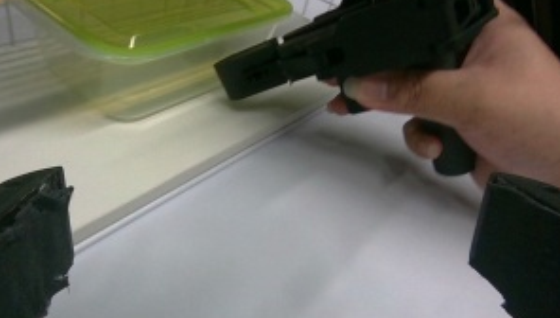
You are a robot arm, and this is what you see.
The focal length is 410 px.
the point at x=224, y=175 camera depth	23.4 centimetres
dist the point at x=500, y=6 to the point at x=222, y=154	15.5 centimetres
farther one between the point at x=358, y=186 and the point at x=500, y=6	the point at x=358, y=186
